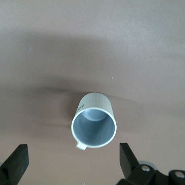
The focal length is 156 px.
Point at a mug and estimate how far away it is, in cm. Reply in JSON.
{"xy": [93, 125], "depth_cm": 36.7}
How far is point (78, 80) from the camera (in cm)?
35.8
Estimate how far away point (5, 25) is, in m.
0.337
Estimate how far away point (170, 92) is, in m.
0.345
